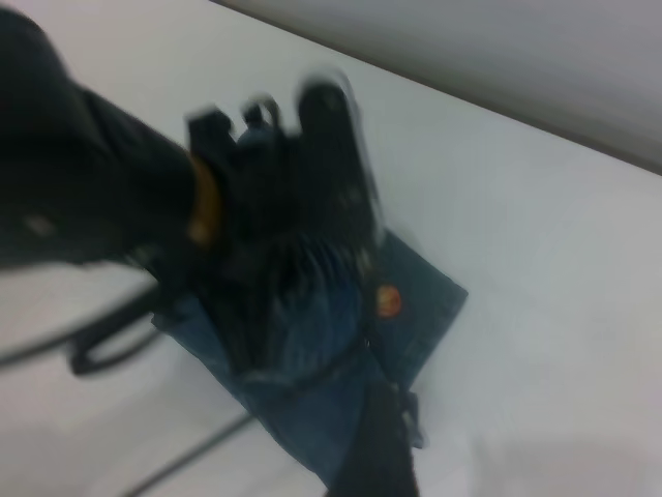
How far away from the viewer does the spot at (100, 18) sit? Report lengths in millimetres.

Roughly 662 mm.

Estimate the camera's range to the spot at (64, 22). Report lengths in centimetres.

Roughly 66.5 cm.

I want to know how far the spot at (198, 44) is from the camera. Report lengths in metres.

Roughly 0.619 m.

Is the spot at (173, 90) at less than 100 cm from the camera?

Yes.

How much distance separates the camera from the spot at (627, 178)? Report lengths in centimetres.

Roughly 51.8 cm.

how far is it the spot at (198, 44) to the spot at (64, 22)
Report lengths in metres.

Roughly 0.160 m.

